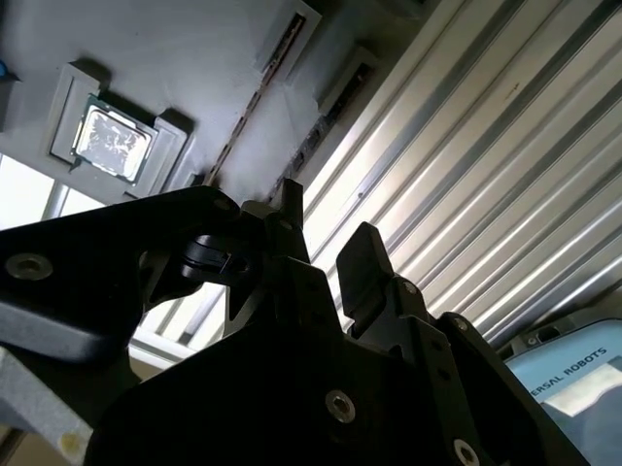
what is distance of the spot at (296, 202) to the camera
133 millimeters.
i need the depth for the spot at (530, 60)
Estimated at 201 millimeters.
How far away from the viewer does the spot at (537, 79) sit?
It's about 206 millimeters away.
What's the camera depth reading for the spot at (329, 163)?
Depth: 229 millimeters.
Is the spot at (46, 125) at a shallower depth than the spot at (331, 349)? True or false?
False.
